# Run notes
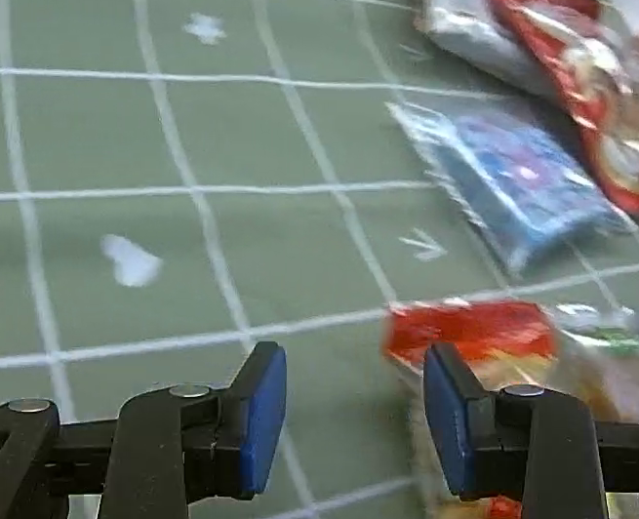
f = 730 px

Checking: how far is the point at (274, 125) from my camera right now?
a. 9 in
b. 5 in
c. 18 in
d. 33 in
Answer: a. 9 in
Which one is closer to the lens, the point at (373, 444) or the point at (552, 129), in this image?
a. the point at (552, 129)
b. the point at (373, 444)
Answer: b. the point at (373, 444)
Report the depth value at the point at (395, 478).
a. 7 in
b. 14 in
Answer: a. 7 in
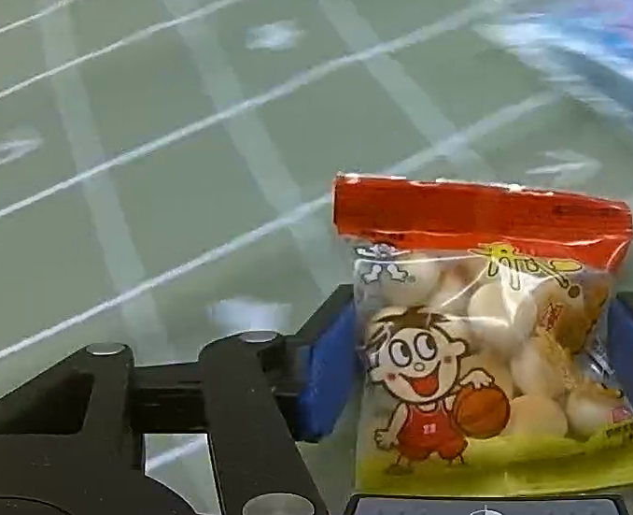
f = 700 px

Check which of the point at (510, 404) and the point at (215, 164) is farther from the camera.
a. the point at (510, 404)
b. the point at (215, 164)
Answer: b. the point at (215, 164)
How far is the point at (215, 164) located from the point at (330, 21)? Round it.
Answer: 3 in
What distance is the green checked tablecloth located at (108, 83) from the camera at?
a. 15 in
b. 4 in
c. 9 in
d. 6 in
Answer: c. 9 in
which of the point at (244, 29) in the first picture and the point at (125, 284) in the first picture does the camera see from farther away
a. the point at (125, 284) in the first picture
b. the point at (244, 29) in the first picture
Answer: b. the point at (244, 29) in the first picture
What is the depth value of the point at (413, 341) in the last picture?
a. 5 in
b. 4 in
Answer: a. 5 in
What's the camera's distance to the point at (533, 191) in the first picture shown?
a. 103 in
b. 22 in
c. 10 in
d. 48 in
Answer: c. 10 in
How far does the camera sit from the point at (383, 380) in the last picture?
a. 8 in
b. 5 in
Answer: b. 5 in
